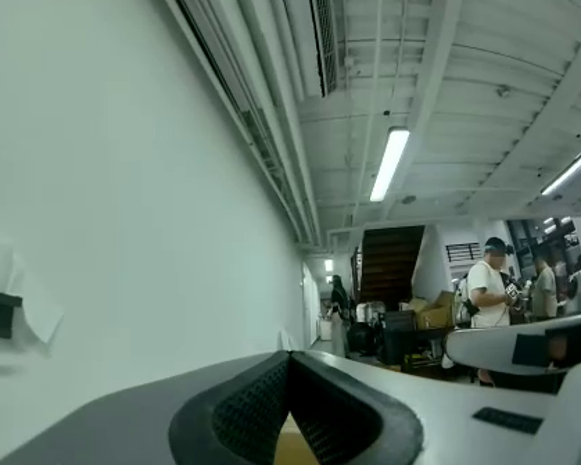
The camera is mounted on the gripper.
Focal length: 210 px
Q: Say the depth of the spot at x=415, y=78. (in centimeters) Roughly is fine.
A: 142 cm
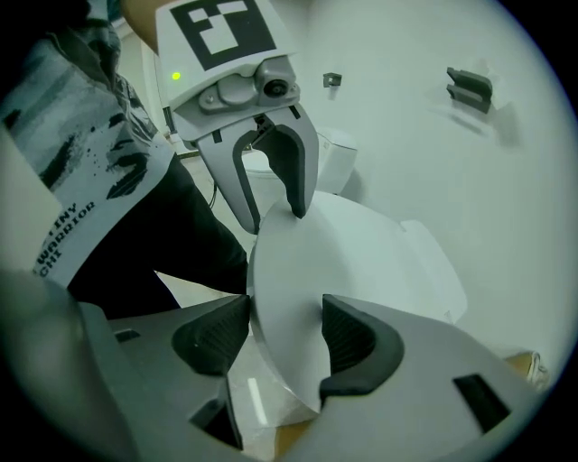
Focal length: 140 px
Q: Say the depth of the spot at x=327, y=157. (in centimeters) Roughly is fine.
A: 68 cm
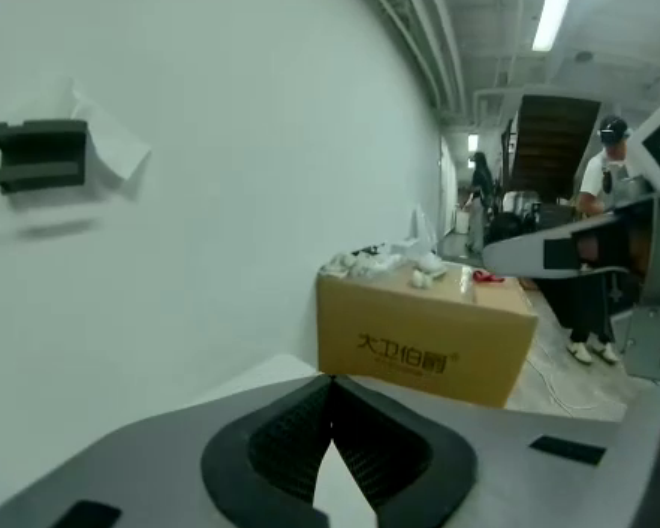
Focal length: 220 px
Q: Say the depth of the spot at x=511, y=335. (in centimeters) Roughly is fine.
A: 56 cm
